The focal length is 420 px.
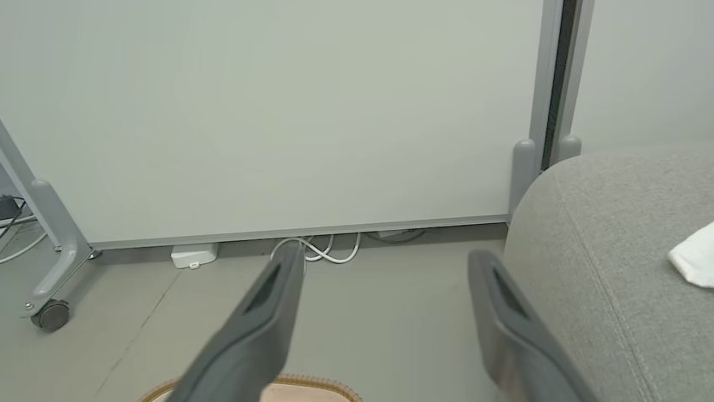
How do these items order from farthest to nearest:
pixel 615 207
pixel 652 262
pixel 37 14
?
pixel 37 14 → pixel 615 207 → pixel 652 262

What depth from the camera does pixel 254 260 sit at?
0.942 m

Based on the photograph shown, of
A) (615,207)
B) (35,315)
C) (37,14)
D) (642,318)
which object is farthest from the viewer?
(35,315)

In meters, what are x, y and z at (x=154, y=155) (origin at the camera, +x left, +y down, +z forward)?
(0.381, -0.084, 0.818)

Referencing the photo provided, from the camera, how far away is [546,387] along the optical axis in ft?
0.209

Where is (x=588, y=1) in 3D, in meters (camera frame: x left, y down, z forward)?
(-0.347, -0.301, 0.615)

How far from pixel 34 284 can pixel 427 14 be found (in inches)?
40.63

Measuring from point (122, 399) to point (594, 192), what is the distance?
2.484ft

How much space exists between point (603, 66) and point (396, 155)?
1.234 feet

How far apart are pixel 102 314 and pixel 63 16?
1.801ft

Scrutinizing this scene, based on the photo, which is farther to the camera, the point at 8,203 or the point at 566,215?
the point at 8,203

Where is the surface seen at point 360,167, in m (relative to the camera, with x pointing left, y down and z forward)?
(-0.007, -0.063, 0.800)

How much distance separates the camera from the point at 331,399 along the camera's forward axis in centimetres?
47.1

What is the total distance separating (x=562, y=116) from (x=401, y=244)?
0.414m

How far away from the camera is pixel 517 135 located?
0.741m

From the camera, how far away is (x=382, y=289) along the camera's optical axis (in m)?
0.809

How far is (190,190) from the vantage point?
2.813 feet

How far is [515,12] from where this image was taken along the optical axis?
0.636 meters

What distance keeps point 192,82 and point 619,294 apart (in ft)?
2.312

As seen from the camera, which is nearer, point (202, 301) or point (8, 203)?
point (202, 301)

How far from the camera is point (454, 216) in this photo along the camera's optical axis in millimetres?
845

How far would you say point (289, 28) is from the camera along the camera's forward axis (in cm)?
67.8
